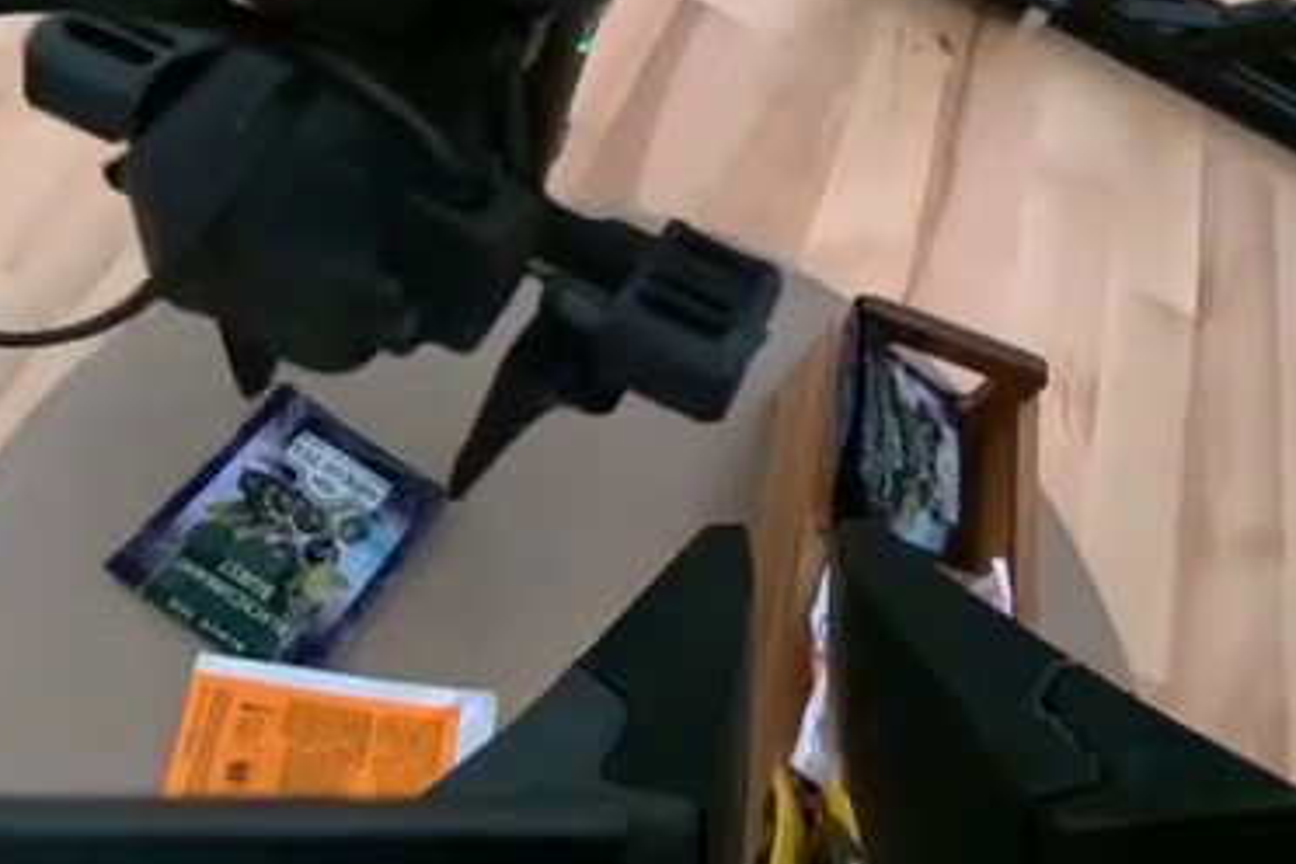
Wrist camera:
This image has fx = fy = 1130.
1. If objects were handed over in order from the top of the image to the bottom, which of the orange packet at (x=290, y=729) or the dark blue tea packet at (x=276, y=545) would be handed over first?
The dark blue tea packet.
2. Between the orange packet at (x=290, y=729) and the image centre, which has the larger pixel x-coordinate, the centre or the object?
The centre.
